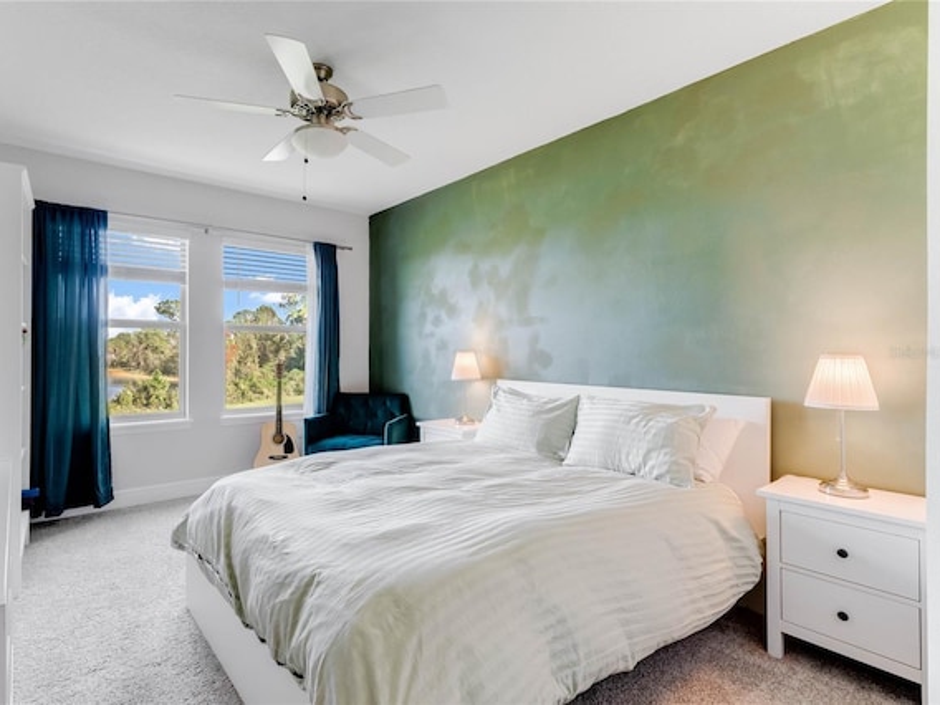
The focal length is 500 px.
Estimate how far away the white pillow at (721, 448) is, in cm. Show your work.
Edges: (731, 418), (700, 481)
True size ≈ 34.7 cm
Apparent size = √((731 − 700)² + (481 − 418)²) = 70 px
Depth = focal length × true size ÷ apparent size = 500 × 34.7 ÷ 70 = 247.9 cm
